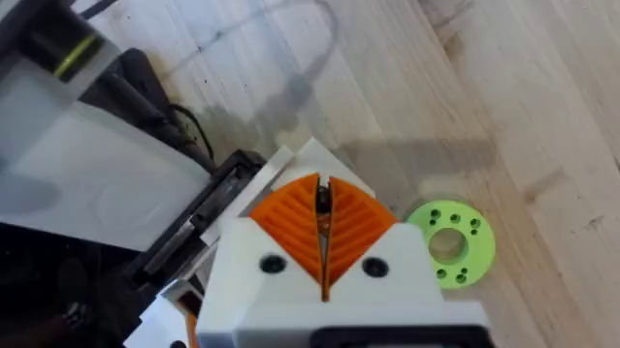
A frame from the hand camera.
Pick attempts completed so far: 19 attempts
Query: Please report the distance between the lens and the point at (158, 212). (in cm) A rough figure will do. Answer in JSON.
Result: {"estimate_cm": 19}
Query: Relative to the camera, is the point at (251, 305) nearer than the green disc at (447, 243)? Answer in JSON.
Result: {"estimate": true}
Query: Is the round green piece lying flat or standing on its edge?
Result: Lying flat
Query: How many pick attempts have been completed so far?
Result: So far, 19 attempts have been completed.
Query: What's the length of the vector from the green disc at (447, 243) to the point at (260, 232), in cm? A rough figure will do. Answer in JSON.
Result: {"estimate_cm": 27}
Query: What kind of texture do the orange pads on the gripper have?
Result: Slanted parallel ridges
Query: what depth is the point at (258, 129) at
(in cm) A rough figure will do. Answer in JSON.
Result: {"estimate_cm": 39}
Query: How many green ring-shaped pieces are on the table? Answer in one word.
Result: One
